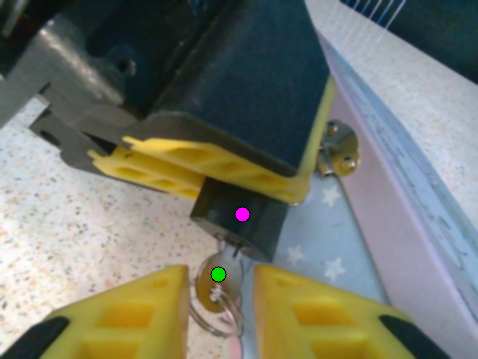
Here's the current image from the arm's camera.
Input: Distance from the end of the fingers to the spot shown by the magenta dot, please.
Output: approx. 2.0 cm
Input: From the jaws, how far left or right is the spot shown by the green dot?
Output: left: 0.1 cm
